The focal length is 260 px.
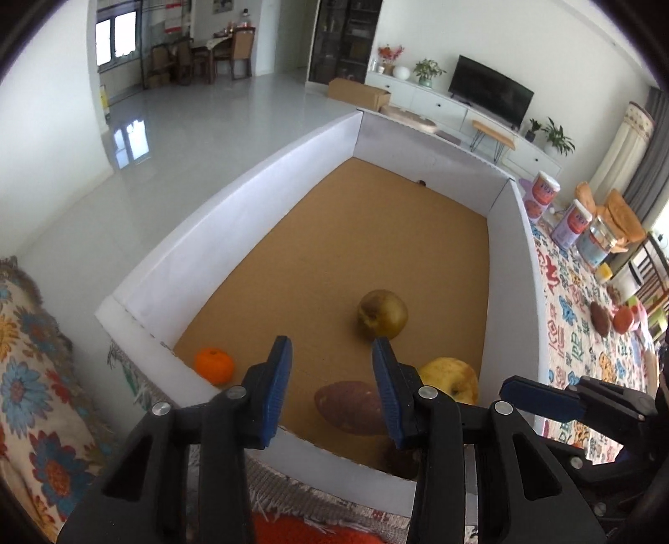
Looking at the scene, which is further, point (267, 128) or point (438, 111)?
point (438, 111)

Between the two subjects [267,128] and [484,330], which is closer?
[484,330]

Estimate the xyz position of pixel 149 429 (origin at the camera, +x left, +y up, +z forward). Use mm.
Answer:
(60, -50, 58)

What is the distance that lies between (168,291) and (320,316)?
0.140 meters

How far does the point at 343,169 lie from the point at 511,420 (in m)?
0.427

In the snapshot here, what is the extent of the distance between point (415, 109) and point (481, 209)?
8.458ft

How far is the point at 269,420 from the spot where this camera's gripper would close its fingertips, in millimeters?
59

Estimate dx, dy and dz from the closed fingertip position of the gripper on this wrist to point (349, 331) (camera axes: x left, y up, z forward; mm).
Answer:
(-17, -16, 111)

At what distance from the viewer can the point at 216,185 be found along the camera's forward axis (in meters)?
1.237

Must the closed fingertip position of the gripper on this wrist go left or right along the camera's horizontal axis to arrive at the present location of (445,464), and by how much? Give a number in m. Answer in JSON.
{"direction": "right", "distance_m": 0.030}

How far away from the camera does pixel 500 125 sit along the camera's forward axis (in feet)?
6.133

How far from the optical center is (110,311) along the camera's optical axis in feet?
0.372

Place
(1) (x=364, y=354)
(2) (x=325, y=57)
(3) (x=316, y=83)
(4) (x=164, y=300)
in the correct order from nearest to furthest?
(4) (x=164, y=300)
(1) (x=364, y=354)
(2) (x=325, y=57)
(3) (x=316, y=83)

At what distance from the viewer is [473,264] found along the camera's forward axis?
0.329 meters

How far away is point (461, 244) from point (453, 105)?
2.614 m

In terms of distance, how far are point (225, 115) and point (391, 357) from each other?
8.287ft

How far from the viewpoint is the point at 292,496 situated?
143 mm

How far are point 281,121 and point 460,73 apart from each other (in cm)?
195.5

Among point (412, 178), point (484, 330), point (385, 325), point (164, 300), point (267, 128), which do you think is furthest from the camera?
point (267, 128)

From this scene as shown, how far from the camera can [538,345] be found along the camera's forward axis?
154 mm

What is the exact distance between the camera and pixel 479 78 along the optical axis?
1.736m

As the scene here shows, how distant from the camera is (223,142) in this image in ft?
5.094

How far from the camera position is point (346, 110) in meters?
2.155

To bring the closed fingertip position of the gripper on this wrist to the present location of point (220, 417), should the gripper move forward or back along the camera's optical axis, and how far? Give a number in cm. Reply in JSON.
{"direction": "back", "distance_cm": 6.1}

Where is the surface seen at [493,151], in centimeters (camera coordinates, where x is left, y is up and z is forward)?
(-167.5, 130.2, 205.6)

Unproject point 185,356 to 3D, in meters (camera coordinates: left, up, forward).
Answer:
(0.131, -0.071, 0.199)

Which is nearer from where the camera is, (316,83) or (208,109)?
(208,109)
